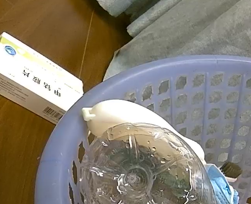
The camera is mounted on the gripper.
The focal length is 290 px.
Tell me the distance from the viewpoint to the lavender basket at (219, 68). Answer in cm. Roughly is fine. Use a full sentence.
The lavender basket at (219, 68) appears at a camera distance of 20 cm.
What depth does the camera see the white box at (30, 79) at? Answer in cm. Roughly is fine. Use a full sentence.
The camera is separated from the white box at (30, 79) by 29 cm.
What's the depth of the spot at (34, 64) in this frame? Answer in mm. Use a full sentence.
The spot at (34, 64) lies at roughly 307 mm from the camera.
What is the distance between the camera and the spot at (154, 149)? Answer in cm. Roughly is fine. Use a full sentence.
Relative to the camera, the spot at (154, 149) sits at a depth of 13 cm.
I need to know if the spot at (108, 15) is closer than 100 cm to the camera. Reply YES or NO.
YES
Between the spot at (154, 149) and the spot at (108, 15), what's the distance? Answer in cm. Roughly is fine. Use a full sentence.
The Euclidean distance from the spot at (154, 149) to the spot at (108, 15) measures 64 cm.
